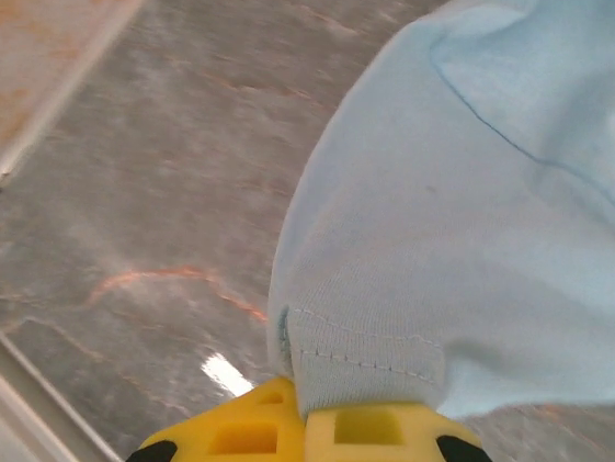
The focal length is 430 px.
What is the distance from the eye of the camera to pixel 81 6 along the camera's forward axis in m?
0.289

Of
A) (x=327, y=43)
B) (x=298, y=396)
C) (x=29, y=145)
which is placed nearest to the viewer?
(x=298, y=396)

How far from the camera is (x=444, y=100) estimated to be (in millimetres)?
205

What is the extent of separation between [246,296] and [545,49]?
0.200 m

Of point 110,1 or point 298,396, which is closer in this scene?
point 298,396

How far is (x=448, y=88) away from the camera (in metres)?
0.208

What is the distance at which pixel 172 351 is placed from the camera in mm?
254

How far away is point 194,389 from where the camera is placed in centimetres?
25.1

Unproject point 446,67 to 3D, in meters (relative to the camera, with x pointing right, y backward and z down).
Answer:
(0.067, -0.209, -0.079)

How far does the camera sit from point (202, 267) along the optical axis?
0.837ft

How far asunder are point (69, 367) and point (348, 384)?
9.86 inches

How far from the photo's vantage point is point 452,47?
8.23 inches

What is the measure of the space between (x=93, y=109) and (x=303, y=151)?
14.0cm

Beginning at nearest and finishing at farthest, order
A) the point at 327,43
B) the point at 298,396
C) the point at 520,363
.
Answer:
the point at 298,396 < the point at 520,363 < the point at 327,43

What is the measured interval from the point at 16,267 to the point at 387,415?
0.936 feet

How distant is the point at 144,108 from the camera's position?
26.8cm

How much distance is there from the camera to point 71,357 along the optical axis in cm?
26.4

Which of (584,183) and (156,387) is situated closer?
(584,183)

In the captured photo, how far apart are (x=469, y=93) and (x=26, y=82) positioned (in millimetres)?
281

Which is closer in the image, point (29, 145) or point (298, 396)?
point (298, 396)

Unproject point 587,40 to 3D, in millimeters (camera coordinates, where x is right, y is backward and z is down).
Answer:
(136, -209, -93)

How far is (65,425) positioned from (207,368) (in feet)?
0.333

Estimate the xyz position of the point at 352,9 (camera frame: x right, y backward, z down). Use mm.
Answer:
(26, -252, -130)
